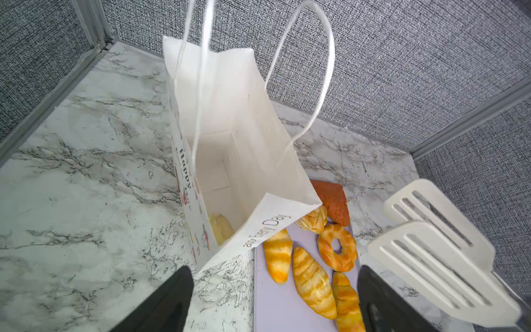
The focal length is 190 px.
Could you estimate how far the white paper bag located at (229, 129) is from the fingertips of the gripper? (Unit: cm) 32
Distance of the bun located at (314, 220) from the gripper fingertips? (Unit: cm) 36
